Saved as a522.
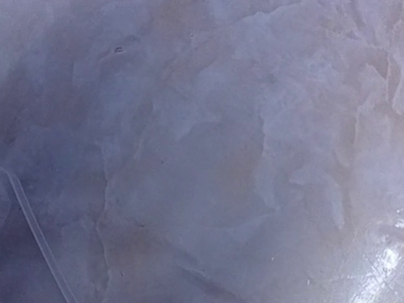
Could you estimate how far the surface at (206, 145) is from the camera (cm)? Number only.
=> 12.3
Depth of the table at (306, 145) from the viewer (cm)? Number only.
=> 12.3
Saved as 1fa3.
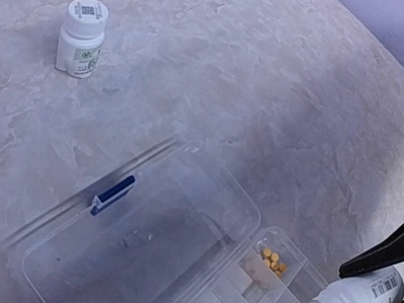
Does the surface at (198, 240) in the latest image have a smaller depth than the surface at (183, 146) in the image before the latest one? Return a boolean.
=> False
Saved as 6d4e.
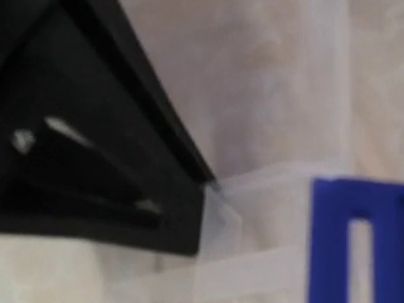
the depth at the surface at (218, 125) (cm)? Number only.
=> 22.3
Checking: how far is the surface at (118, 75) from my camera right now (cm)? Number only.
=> 17.4
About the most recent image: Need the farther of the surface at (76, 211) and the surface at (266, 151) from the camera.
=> surface at (266, 151)
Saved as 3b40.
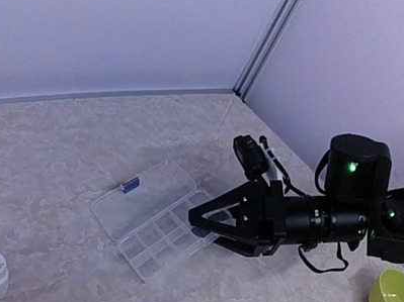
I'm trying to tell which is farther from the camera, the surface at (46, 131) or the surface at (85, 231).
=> surface at (46, 131)
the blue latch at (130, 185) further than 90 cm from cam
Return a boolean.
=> False
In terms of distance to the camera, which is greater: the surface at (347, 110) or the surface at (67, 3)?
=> surface at (347, 110)
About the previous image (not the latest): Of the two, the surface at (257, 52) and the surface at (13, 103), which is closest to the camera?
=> surface at (13, 103)
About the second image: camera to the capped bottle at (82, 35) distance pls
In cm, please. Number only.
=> 19.4
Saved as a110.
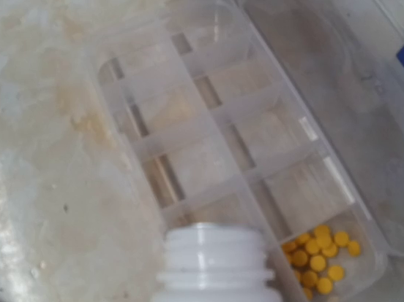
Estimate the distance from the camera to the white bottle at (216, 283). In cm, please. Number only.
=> 7.8
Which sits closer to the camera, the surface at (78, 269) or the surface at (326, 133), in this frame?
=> surface at (78, 269)
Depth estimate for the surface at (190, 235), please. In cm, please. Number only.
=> 8.3
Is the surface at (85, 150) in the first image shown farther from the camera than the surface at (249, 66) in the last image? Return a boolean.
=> False
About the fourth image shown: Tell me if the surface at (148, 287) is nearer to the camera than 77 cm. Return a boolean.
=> True
